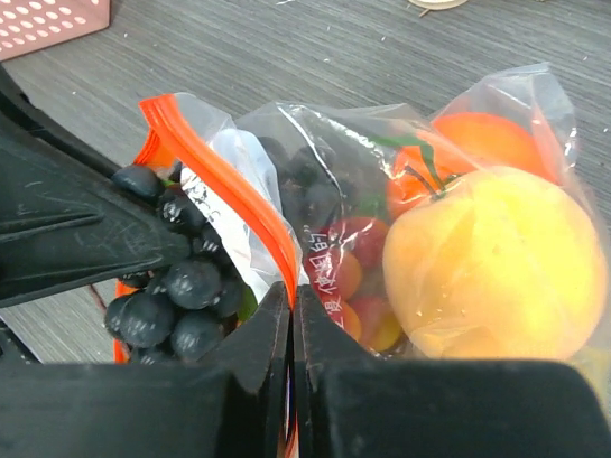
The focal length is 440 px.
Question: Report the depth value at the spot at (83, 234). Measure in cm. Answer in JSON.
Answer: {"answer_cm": 15.6}

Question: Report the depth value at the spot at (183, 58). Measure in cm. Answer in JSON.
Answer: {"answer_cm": 36.9}

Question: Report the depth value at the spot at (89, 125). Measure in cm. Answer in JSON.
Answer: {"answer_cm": 39.5}

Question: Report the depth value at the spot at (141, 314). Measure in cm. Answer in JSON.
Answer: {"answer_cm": 14.7}

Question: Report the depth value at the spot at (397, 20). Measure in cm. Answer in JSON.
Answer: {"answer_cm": 31.1}

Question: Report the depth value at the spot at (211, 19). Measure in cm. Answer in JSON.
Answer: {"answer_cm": 36.4}

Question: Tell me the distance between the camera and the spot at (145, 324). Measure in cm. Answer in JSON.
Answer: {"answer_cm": 14.7}

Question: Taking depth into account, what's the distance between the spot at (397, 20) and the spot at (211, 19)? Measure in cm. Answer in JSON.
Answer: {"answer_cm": 15.4}

